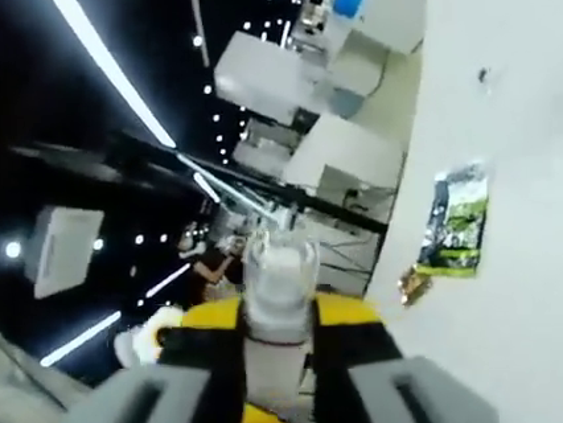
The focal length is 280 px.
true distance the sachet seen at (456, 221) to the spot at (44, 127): 279 cm
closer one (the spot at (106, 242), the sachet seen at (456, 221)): the sachet seen at (456, 221)
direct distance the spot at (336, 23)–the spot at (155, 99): 259 cm
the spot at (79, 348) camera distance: 312 cm
